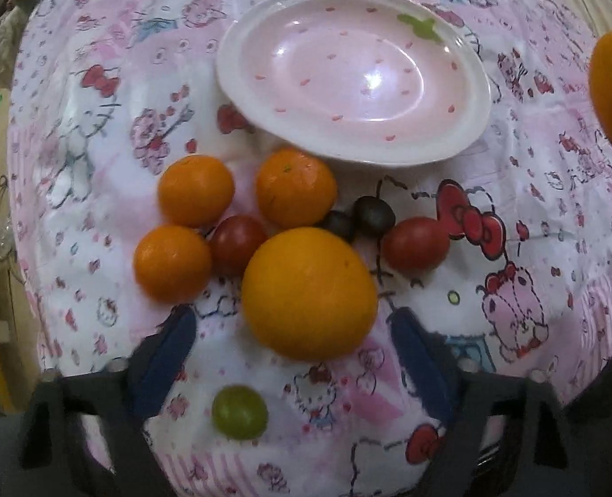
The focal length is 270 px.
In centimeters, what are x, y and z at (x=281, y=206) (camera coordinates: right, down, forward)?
(-1.2, -2.1, 13.3)

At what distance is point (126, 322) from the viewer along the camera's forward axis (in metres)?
0.13

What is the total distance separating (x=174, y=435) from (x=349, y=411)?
10.5cm

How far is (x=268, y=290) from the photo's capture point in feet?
0.35

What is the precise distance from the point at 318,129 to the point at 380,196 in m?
0.06

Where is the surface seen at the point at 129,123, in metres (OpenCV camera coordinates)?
(-0.127, -0.089, 0.152)

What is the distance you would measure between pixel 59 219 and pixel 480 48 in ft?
1.23

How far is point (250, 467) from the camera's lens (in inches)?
4.73

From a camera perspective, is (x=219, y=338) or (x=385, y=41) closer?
(x=219, y=338)

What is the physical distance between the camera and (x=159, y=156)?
0.506ft

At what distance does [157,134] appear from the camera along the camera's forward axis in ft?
0.51

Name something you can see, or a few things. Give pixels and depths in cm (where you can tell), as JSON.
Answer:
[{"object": "green grape", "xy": [239, 412], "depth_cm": 11.4}, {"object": "cartoon-print cloth", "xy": [556, 226]}, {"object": "big orange", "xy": [309, 292], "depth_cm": 10.4}]

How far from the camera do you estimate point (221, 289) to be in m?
0.15

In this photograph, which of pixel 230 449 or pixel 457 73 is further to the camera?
pixel 457 73

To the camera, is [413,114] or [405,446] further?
[413,114]

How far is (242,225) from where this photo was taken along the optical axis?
0.14 meters

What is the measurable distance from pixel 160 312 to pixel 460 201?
193mm

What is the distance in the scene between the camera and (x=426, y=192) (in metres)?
0.15
